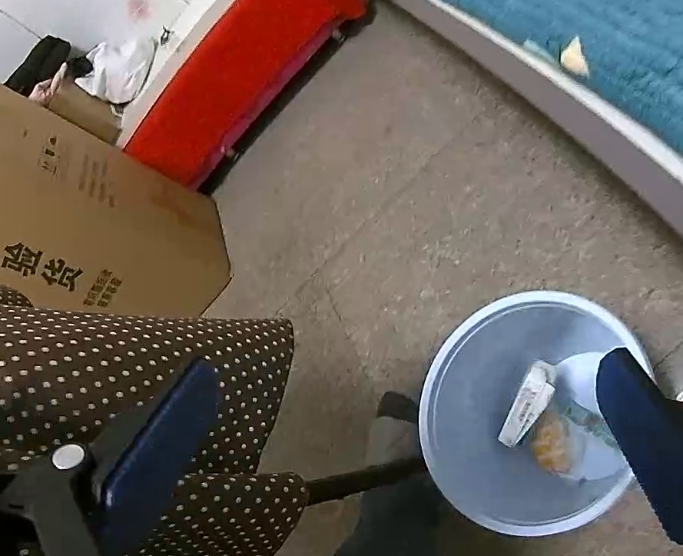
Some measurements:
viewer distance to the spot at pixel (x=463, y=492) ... 45 cm
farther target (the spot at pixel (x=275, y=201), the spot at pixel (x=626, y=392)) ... the spot at pixel (x=275, y=201)
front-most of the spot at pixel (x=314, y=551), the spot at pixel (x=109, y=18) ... the spot at pixel (x=314, y=551)
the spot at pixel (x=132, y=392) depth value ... 30 cm
